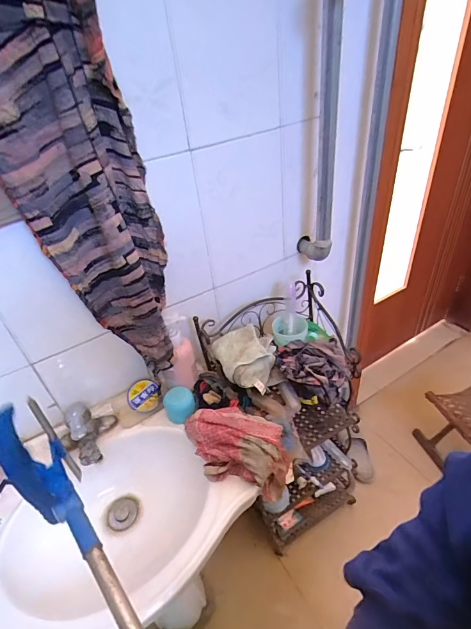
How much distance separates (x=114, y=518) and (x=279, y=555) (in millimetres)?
673

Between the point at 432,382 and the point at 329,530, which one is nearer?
the point at 329,530

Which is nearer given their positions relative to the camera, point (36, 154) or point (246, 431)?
point (36, 154)

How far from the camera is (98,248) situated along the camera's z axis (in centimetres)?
64.1

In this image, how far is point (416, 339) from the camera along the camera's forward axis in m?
1.78

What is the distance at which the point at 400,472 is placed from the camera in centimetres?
130.9

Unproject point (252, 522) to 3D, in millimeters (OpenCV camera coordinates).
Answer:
(56, 684, 1188)

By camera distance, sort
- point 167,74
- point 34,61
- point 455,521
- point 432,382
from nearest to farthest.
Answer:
point 455,521 → point 34,61 → point 167,74 → point 432,382

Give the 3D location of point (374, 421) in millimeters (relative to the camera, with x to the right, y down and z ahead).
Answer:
(557, 429, 1449)

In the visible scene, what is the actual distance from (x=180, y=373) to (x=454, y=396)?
103.5cm

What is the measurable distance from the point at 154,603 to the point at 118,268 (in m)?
0.52

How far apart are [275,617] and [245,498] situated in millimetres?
727

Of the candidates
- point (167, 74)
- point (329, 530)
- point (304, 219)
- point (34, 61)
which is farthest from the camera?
point (329, 530)

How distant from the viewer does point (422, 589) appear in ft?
0.96

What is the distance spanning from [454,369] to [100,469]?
160.9cm

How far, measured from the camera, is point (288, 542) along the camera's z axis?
1.14 metres

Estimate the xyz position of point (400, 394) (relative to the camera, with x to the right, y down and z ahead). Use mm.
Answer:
(702, 339, 1542)

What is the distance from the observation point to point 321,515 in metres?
1.21

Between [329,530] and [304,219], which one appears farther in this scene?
[329,530]

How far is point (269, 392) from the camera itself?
0.81m

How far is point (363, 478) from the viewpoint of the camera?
4.258 feet

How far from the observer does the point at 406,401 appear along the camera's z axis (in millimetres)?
1517

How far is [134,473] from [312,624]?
2.548 ft
